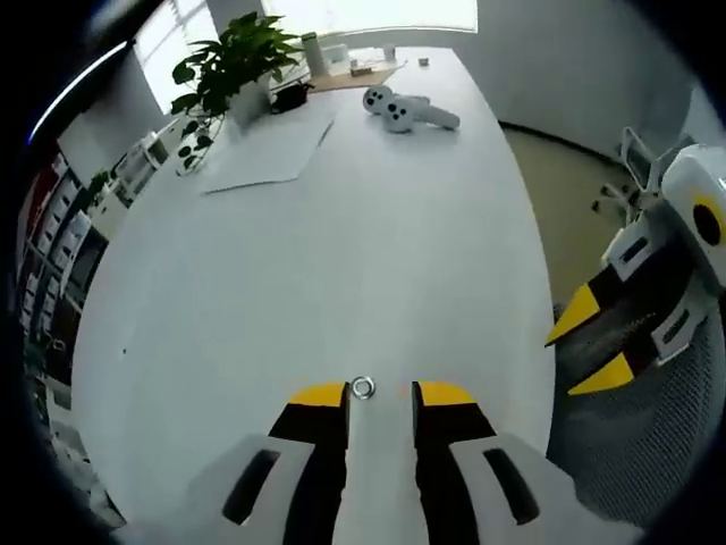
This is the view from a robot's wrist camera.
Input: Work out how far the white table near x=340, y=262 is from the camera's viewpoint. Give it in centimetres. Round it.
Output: 24 cm.
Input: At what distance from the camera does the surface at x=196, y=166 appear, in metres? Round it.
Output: 0.46 m.
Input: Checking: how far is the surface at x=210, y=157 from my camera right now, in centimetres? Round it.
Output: 46 cm.
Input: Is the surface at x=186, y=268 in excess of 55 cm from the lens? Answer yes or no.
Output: No.
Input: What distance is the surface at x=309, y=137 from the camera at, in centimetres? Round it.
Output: 38 cm.
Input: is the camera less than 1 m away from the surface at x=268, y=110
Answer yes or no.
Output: Yes.
